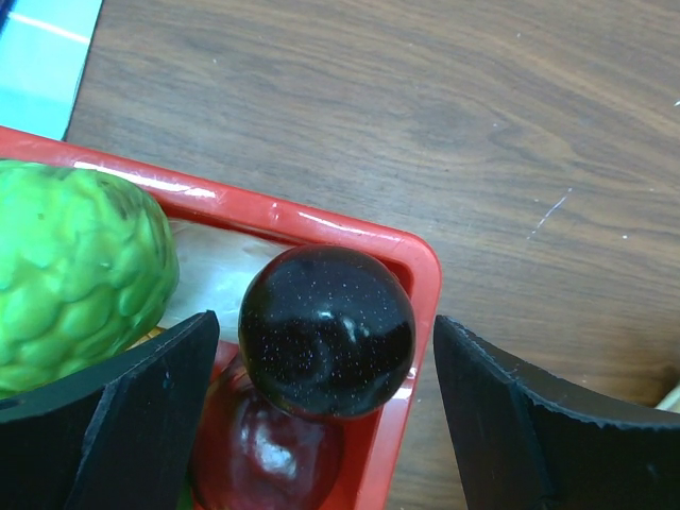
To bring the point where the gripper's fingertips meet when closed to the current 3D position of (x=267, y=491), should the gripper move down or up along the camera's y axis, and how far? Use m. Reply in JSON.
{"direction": "down", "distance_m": 0.071}

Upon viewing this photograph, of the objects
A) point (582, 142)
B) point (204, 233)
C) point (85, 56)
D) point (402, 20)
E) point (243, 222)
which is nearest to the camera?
point (243, 222)

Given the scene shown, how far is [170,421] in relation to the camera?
0.353 ft

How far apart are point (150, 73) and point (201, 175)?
0.061 m

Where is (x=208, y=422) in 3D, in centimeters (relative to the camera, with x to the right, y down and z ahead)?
(-5.9, 7.0, 17.5)

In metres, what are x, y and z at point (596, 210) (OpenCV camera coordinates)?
(0.165, -0.031, 0.272)

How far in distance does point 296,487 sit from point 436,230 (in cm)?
16.0

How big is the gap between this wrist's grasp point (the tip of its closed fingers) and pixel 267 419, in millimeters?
52

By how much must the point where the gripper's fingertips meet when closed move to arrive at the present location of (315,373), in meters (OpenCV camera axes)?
(-0.002, 0.012, -0.017)

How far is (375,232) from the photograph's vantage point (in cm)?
17.0

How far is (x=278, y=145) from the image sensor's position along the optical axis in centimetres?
23.8

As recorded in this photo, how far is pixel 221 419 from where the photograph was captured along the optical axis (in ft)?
0.559

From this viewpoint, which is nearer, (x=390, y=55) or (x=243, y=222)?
(x=243, y=222)

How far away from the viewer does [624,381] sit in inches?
11.08

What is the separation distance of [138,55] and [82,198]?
149mm

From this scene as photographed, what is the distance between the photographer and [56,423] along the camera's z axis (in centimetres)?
6.5

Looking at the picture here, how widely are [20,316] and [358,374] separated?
0.313 feet

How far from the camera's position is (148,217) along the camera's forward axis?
5.12 inches

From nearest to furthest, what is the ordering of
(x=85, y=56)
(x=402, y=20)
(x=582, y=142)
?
(x=85, y=56) < (x=402, y=20) < (x=582, y=142)

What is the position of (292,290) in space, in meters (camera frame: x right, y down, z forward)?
(-0.018, 0.010, 0.134)

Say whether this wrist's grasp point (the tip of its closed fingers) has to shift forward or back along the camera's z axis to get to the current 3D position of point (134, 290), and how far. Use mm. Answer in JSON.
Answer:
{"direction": "back", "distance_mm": 24}

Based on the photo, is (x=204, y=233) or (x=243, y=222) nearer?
(x=243, y=222)

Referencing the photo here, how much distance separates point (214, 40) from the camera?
0.230 meters

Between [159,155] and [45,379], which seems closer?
[45,379]

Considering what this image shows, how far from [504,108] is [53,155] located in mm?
239

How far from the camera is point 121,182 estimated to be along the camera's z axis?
12.9 cm

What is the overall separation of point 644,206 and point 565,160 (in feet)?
0.218
